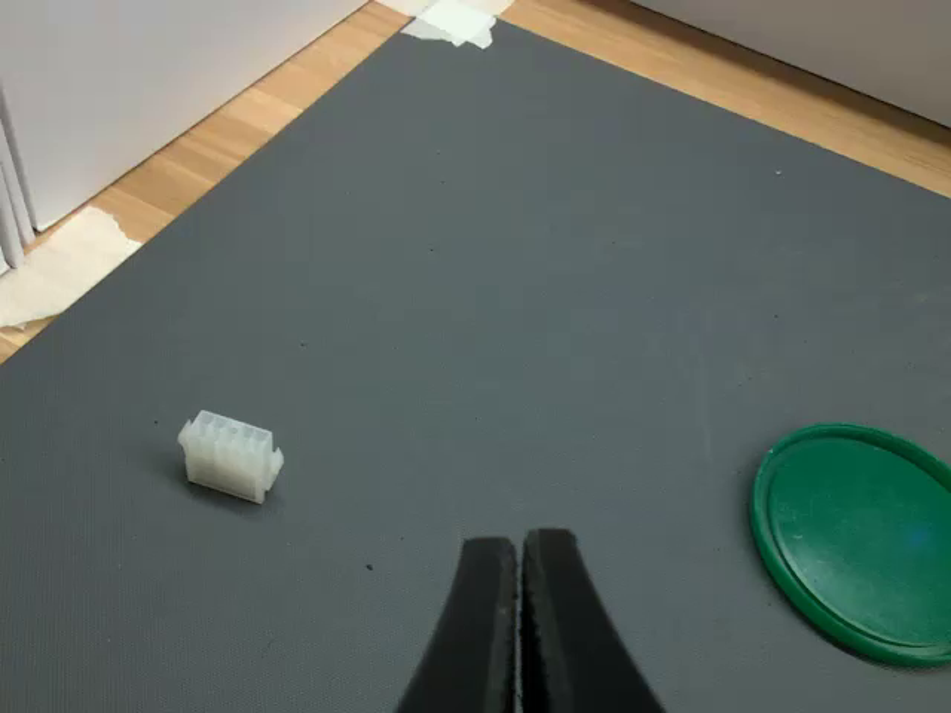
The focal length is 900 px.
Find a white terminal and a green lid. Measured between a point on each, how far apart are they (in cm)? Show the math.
White terminal: pixel (231, 458), depth ~ 26.5 cm
Green lid: pixel (858, 538), depth ~ 30.0 cm
Offset in the image plane ~ 20.0 cm
Depth offset = 30.0 - 26.5 = 3.5 cm
Total distance = sqrt(offset in the image plane**2 + depth offset**2) = sqrt(20.0**2 + 3.5**2) = 20.3 cm
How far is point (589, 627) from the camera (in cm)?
14.1
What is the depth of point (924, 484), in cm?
31.8
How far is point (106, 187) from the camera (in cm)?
36.6
